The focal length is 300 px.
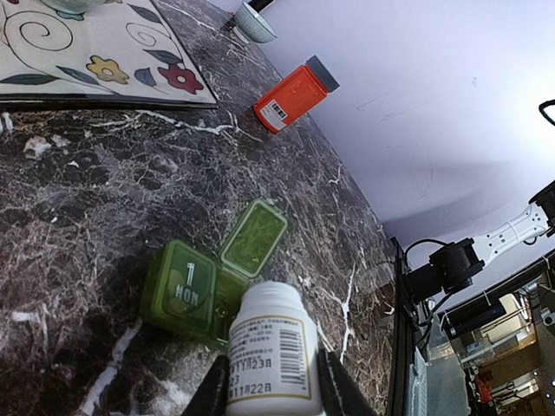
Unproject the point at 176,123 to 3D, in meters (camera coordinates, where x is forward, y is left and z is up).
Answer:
(0.222, 0.075, 0.068)

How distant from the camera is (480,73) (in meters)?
0.538

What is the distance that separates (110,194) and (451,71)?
74.4 cm

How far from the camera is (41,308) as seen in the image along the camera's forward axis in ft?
0.280

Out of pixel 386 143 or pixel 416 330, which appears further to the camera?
pixel 386 143

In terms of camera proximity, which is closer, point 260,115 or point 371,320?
point 371,320

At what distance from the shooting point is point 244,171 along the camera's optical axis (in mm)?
270

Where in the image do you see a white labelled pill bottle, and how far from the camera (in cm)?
(273, 342), 8.5 cm

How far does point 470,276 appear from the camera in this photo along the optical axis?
0.428 metres

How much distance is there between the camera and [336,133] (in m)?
0.722

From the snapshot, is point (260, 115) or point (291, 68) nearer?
point (260, 115)

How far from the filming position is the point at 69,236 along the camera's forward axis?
111 millimetres

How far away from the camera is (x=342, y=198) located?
0.494 m

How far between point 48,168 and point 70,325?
7.5 centimetres

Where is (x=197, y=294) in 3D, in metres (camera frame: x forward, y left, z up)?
(0.124, 0.032, -0.037)

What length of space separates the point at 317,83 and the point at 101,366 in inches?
13.46

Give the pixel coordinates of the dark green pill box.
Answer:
(184, 289)

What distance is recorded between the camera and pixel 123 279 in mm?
123

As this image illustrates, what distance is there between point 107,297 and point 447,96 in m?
0.752
